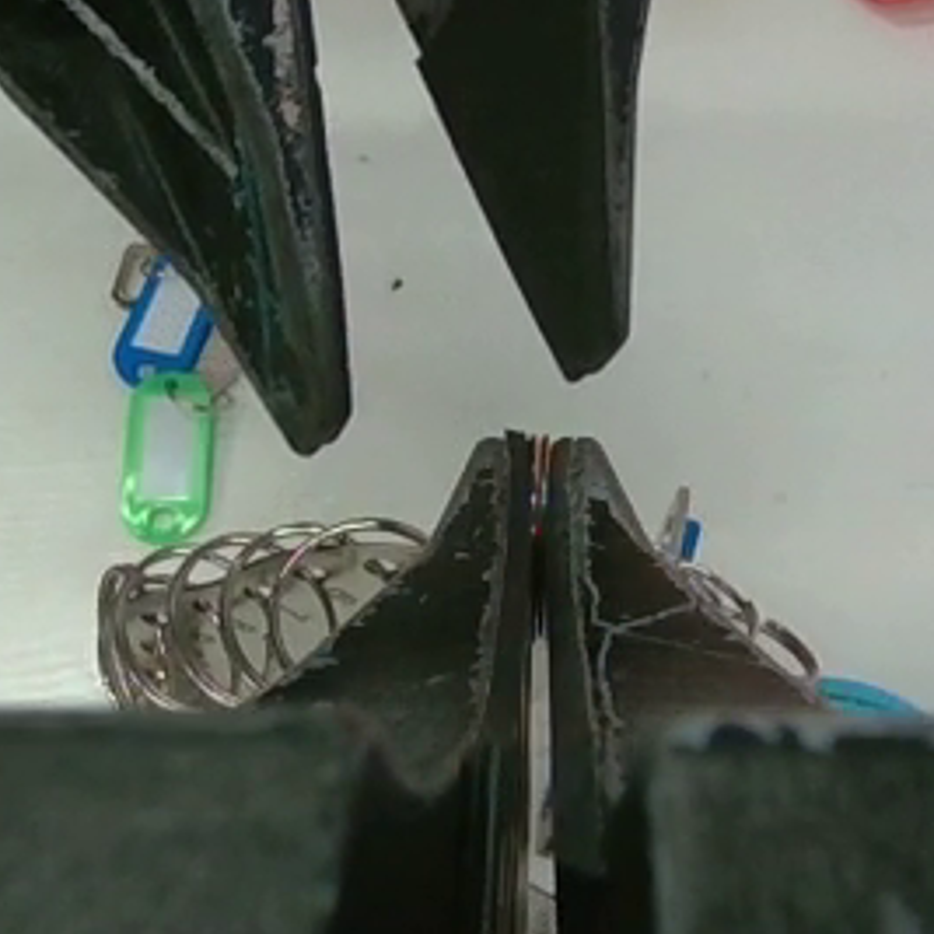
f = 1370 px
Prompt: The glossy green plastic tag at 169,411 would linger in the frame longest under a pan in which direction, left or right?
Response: Left.

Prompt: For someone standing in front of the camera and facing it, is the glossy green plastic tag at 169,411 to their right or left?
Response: Right.

